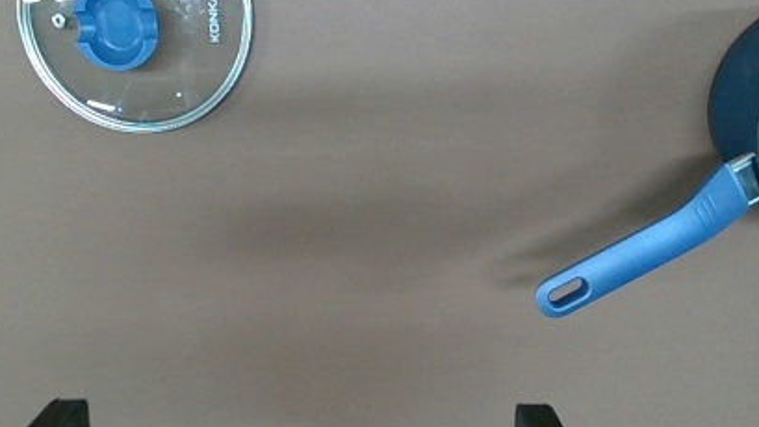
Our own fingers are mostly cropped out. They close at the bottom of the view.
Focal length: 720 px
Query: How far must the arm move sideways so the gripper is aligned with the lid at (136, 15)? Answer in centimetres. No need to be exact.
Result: left 13 centimetres
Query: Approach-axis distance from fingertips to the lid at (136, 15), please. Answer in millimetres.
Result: 330 millimetres
